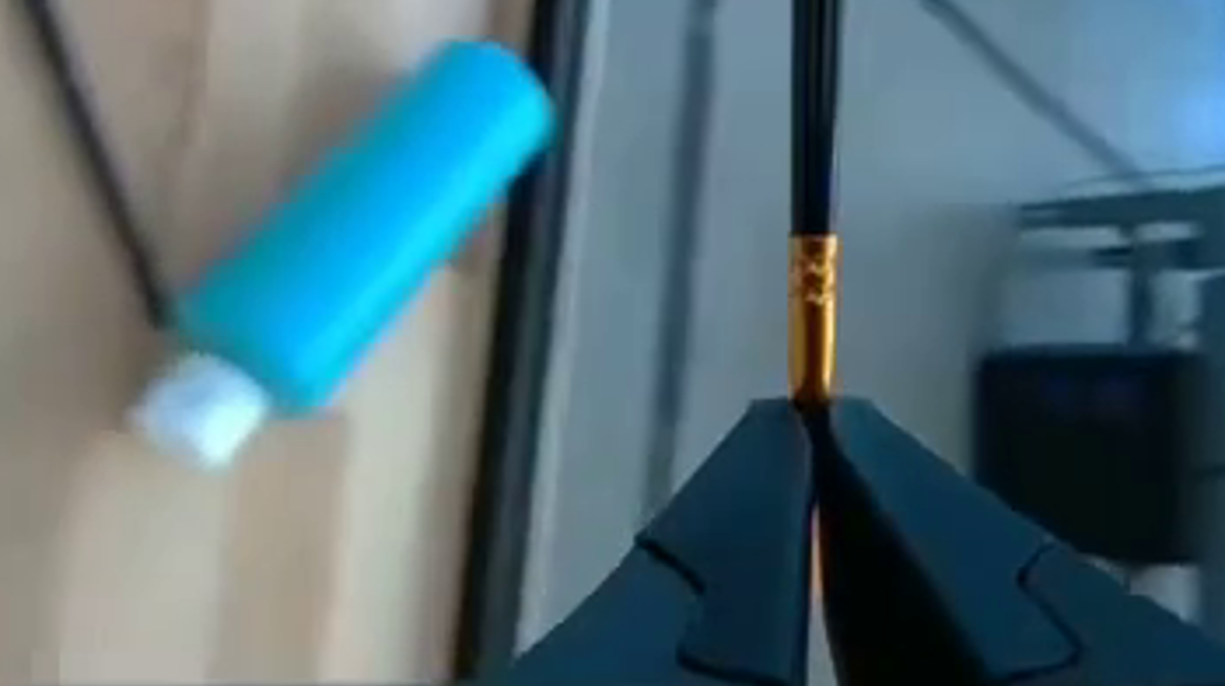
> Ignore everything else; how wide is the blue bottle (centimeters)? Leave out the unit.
4.8
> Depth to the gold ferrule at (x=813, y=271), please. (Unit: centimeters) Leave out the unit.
10.3
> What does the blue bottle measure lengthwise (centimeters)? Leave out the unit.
16.3
